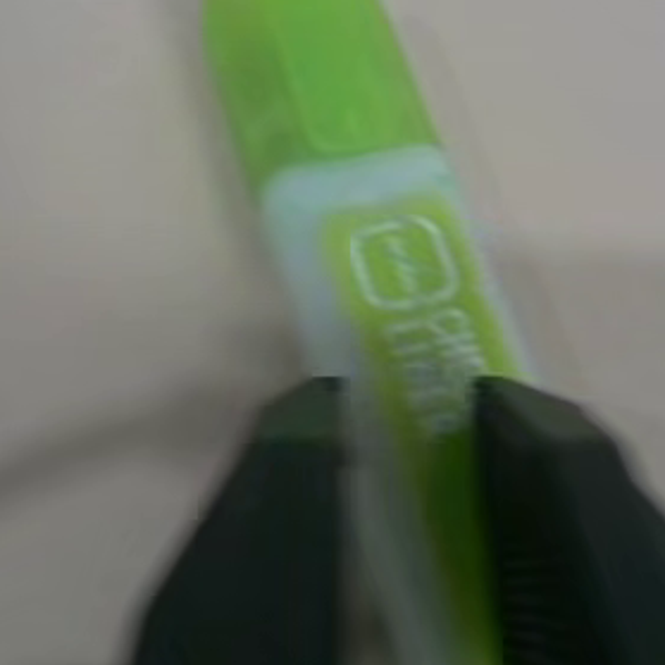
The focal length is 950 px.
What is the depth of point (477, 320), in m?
0.107
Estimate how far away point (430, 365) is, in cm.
10.4
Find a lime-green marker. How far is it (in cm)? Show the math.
Pixel: (394, 299)
Opposite edges: (352, 398), (518, 346)
Apparent span = sqrt((518 - 352)^2 + (398 - 346)^2) = 174 px
Actual span: about 2.0 cm
Depth = focal length * actual span / apparent span = 950 * 2.0 / 174 = 10.9 cm
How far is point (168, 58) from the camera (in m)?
0.132
